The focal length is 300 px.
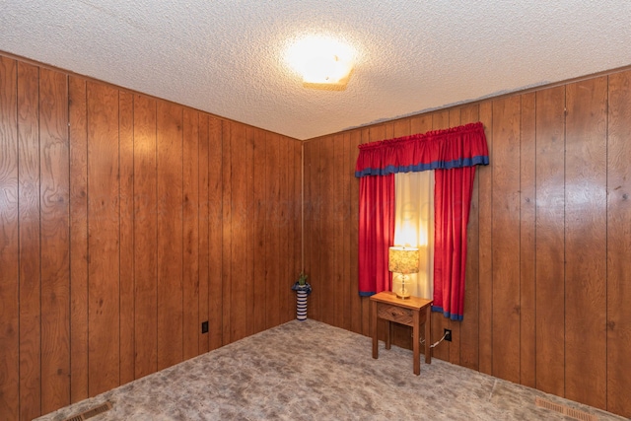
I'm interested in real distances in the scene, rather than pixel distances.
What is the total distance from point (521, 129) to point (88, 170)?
3.49 m

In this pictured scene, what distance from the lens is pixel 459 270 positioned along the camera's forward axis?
274 cm

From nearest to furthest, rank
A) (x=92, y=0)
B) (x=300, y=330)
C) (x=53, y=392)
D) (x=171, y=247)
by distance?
(x=92, y=0) → (x=53, y=392) → (x=171, y=247) → (x=300, y=330)

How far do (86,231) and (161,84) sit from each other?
1280 mm

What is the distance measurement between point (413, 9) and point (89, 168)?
247 cm

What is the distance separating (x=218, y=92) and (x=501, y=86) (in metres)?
2.31

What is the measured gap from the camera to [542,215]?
95.0 inches

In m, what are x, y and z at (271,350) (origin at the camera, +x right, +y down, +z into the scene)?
(-0.45, 1.45, 3.10)

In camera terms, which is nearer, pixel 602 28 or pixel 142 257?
pixel 602 28

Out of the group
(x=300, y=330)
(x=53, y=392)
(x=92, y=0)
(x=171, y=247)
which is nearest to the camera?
(x=92, y=0)

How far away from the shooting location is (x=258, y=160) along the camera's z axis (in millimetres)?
3594

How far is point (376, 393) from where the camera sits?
7.75 ft

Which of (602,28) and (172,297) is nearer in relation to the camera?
(602,28)

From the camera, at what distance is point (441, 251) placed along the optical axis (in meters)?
2.88

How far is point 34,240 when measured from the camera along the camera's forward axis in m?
2.06

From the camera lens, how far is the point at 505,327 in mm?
2566

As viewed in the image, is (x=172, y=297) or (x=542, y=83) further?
(x=172, y=297)

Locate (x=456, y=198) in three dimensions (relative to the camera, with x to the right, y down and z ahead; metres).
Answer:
(1.31, -0.11, 2.79)

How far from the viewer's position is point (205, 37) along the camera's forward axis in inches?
69.0

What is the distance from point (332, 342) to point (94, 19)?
330 cm

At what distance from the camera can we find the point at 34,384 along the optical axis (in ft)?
6.71

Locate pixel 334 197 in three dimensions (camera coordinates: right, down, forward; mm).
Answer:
(244, -163, 3809)

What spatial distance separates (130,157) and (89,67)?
0.70 metres
